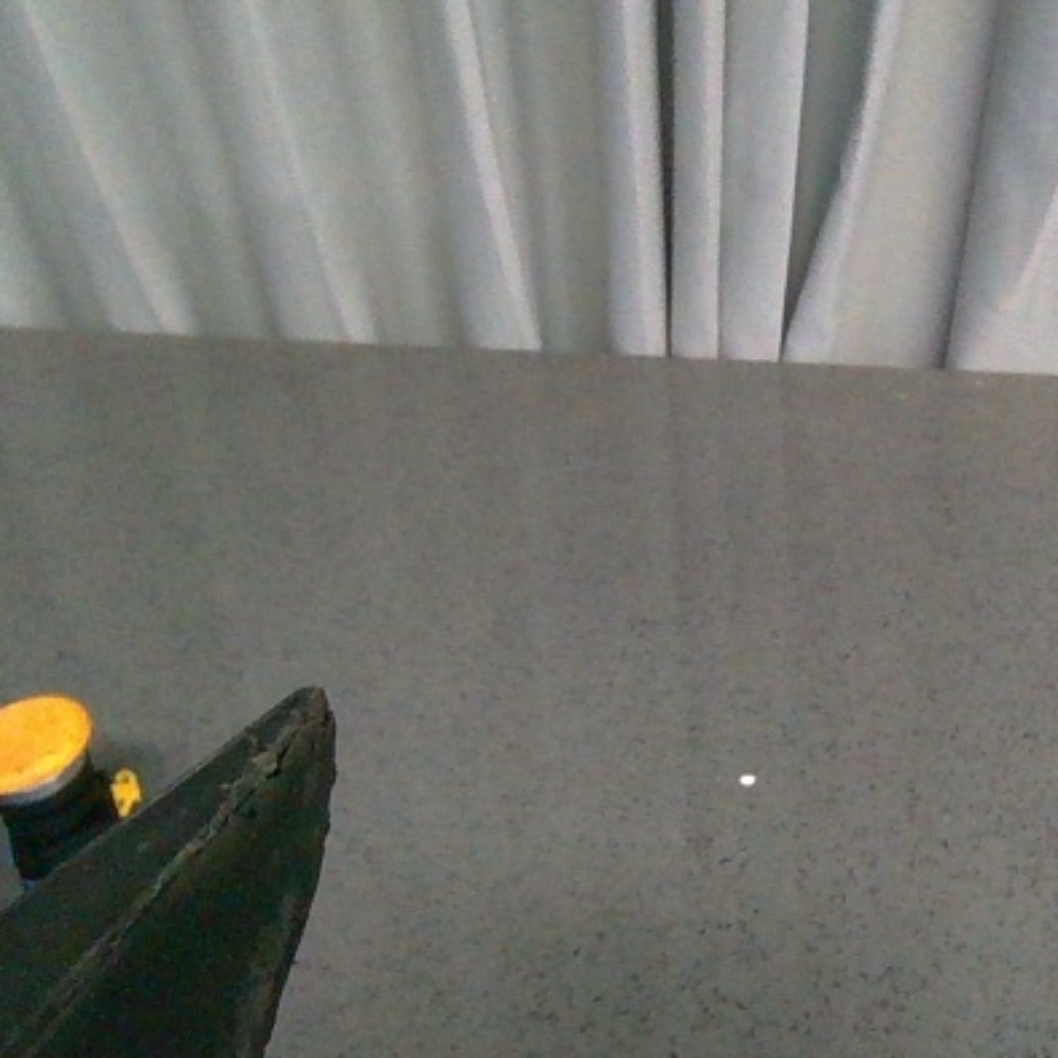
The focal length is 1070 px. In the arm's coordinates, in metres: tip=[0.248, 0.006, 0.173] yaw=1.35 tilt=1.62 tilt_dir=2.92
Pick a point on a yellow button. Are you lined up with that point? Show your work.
Yellow button: at (25, 742)
Where the gripper would land if lowered straight down: below the image
Gap right in the image ≈ -0.218 m
Gap up in the image ≈ 0.176 m
Image right, in the arm's axes = (cos(yaw), sin(yaw)) = (cos(1.35), sin(1.35)) = (0.219, 0.976)
Image up, in the arm's axes = (-sin(yaw), cos(yaw)) = (-0.976, 0.219)
Move = gap right * image right + gap up * image up = -0.218 * (0.219, 0.976) + 0.176 * (-0.976, 0.219) = (-0.220, -0.174) m
New position = tip + move = (0.248, 0.006) + (-0.220, -0.174) = (0.028, -0.168) m
Distance to move = sqrt((-0.220)^2 + (-0.174)^2) = 0.280 m
Lined up (within 0.02 m)? 0.280 >= 0.02, so no
